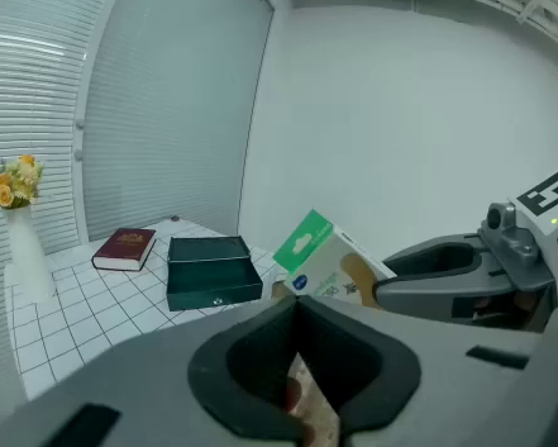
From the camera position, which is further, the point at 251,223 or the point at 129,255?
the point at 251,223

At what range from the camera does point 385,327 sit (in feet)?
0.206

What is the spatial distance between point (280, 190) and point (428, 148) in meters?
1.030

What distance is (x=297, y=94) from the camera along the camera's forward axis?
1147 millimetres

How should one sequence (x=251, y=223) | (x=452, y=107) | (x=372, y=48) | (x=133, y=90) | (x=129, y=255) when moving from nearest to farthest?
(x=129, y=255), (x=133, y=90), (x=452, y=107), (x=372, y=48), (x=251, y=223)

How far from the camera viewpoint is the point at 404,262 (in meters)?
0.158

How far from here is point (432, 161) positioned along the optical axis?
3.005 feet

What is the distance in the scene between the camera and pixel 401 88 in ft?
2.859

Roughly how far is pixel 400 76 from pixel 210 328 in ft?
4.785

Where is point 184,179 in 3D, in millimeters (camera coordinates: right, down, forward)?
(-524, -235, 981)

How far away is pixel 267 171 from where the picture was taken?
1385 mm

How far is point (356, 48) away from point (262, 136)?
35.97 inches

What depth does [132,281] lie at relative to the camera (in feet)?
1.561

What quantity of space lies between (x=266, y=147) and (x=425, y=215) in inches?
47.00

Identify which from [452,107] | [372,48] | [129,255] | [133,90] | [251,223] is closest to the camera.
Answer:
[129,255]

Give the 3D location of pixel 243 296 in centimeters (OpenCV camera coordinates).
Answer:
(-9.4, 19.4, 49.2)

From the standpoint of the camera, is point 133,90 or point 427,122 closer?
point 133,90

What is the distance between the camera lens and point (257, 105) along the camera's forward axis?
1.291 metres

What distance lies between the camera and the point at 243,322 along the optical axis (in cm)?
7.9

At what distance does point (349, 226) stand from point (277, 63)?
1.310 meters

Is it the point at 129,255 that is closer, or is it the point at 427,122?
the point at 129,255

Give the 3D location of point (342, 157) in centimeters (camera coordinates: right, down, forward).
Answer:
(40.6, -42.2, 113.9)

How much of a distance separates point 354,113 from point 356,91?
0.149 meters
